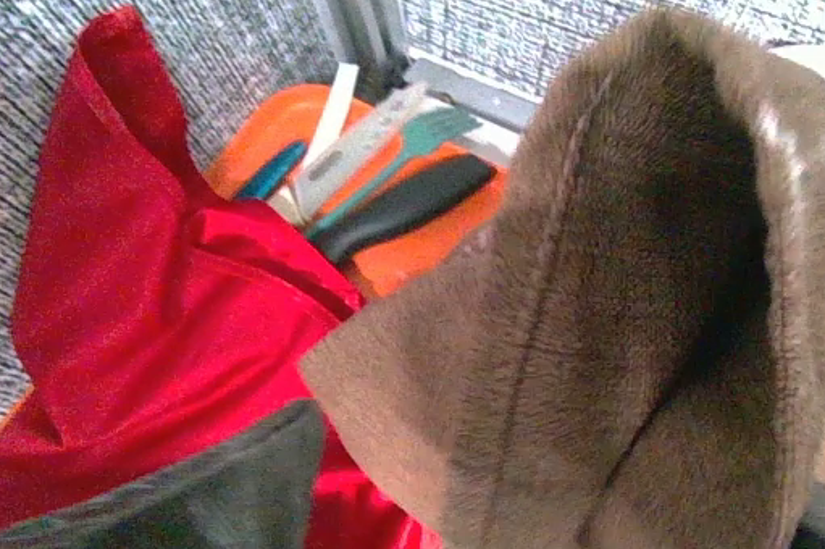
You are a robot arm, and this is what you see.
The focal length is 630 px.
How far the fingers are from the red cloth at pixel (152, 320)?
(A) 9.8 in
(B) 19.6 in
(C) 13.8 in
(A)
